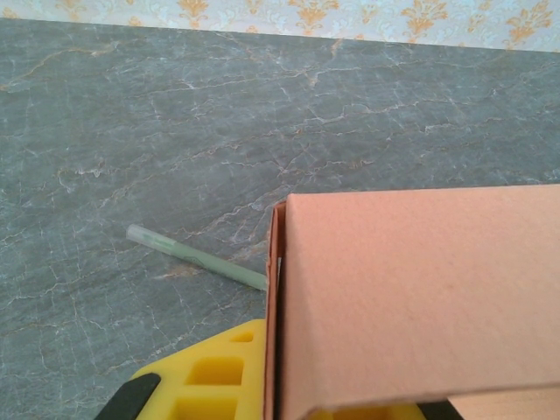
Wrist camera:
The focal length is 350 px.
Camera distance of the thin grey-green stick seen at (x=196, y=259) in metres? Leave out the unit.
0.265
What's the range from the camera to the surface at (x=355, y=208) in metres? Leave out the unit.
0.060
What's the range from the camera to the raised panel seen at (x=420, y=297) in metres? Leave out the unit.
0.048
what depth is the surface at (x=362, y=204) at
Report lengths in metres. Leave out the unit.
0.061
